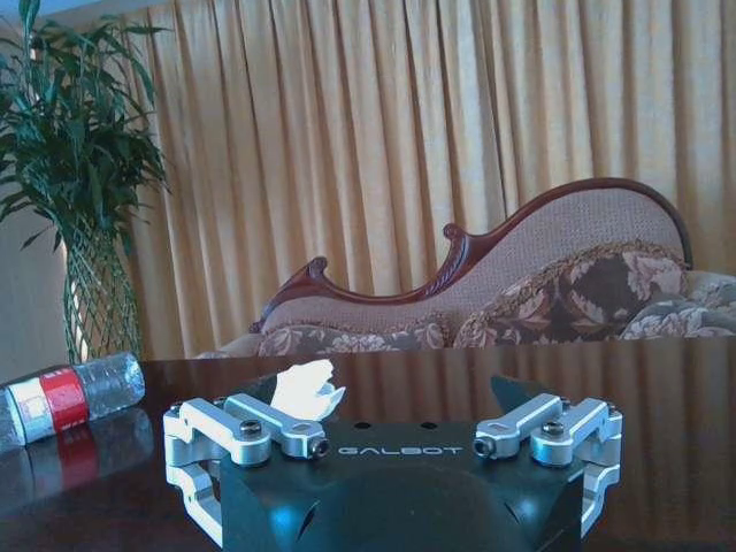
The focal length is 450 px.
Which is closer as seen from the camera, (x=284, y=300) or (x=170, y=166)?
(x=284, y=300)

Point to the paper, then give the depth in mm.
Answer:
(305,386), 411 mm

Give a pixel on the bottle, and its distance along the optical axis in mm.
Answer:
[69,397], 455 mm

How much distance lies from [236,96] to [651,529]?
102.59 inches

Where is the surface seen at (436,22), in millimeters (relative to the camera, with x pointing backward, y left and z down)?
(-2144, -352, -1232)

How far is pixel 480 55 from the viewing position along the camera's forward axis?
6.937ft

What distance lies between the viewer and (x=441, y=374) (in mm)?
499

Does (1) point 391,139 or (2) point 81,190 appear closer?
(2) point 81,190

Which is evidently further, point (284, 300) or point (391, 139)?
point (391, 139)

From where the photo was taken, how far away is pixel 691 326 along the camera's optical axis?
96.7 centimetres

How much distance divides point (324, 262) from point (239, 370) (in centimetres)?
131.6

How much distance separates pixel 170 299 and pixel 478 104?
2.013m

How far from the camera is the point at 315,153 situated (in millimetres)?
2367

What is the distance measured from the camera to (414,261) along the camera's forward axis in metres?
2.332

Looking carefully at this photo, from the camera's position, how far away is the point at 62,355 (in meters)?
2.647

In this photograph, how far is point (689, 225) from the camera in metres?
2.029

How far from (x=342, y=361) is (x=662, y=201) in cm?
151.4

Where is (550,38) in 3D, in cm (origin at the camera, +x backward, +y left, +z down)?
(-208.8, -87.6, -112.7)

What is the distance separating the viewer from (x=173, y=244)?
260.8 cm
